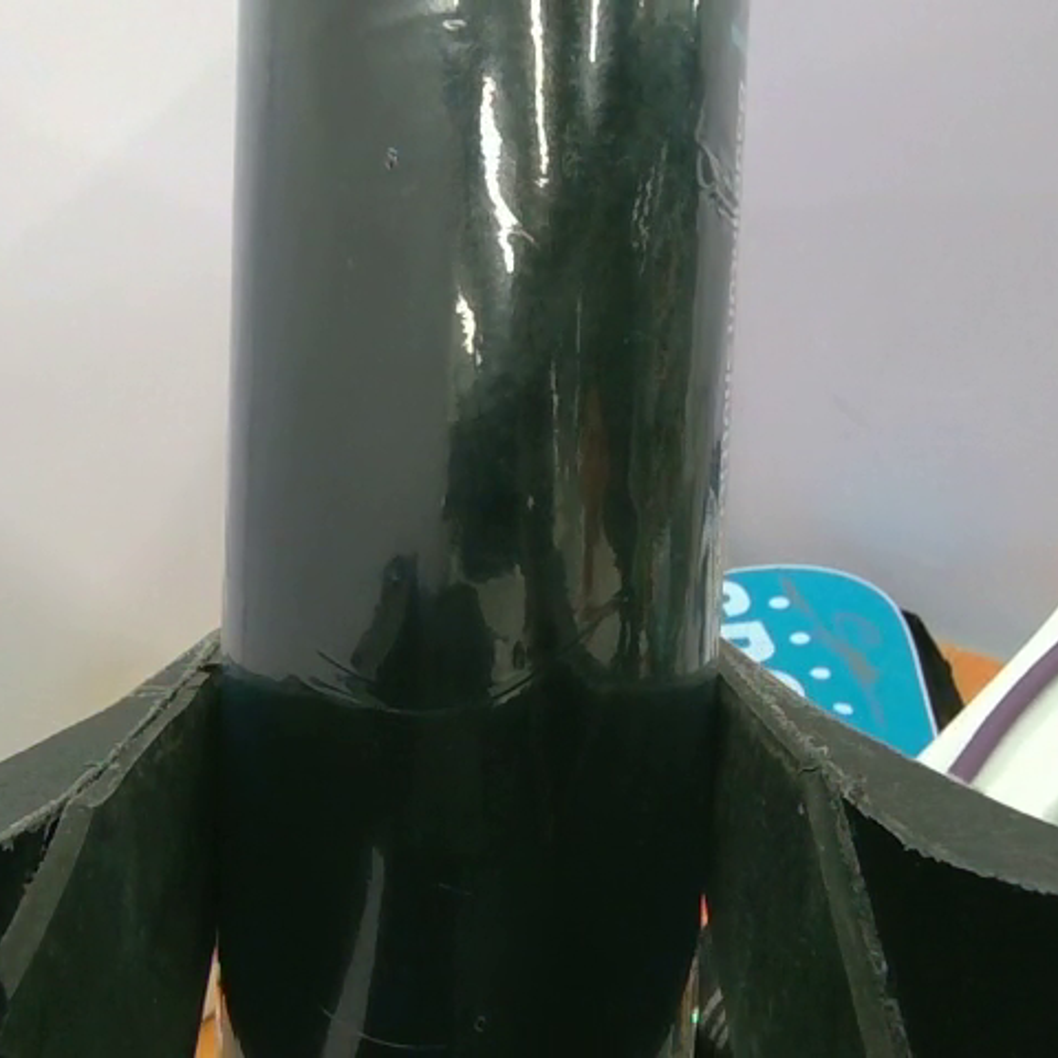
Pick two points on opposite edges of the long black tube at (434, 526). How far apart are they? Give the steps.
Physical size ≈ 5.6 cm
Edge pixels: (231, 521), (718, 535)
Apparent size = sqrt((718 - 231)^2 + (535 - 521)^2) = 487 px
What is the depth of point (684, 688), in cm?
10.9
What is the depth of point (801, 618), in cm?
99.5
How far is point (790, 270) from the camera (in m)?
1.030
